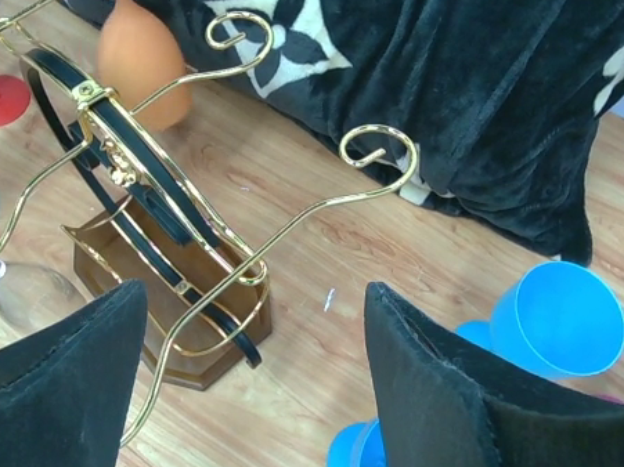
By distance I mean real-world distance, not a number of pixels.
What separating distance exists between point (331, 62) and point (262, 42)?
0.070m

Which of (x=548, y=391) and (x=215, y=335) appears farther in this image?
(x=215, y=335)

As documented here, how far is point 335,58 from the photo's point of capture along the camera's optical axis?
0.463 metres

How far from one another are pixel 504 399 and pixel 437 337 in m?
0.030

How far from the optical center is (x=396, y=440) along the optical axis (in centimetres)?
11.3

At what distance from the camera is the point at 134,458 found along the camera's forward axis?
48.6 cm

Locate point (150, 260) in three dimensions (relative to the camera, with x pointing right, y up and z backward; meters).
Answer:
(-0.163, -0.027, -0.534)

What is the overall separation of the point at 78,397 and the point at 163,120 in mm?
441

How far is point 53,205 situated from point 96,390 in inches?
20.92

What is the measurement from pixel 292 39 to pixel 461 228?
0.285 meters

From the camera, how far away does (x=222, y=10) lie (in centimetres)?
48.4

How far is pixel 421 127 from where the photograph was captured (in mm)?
476

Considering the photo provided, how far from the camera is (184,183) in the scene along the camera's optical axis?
0.305 metres

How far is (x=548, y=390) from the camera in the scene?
0.079 meters

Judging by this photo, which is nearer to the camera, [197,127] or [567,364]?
[567,364]

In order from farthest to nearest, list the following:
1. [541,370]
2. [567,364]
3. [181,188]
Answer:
[567,364] > [541,370] > [181,188]

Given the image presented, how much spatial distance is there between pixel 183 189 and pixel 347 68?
0.222 meters

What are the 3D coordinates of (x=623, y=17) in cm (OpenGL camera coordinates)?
(23.3, 16.3, -41.4)

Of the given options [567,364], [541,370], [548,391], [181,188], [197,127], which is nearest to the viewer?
[548,391]

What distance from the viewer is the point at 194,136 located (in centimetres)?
62.5

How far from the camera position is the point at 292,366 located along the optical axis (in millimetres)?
534

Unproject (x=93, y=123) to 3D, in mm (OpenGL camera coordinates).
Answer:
(-124, 63, -297)
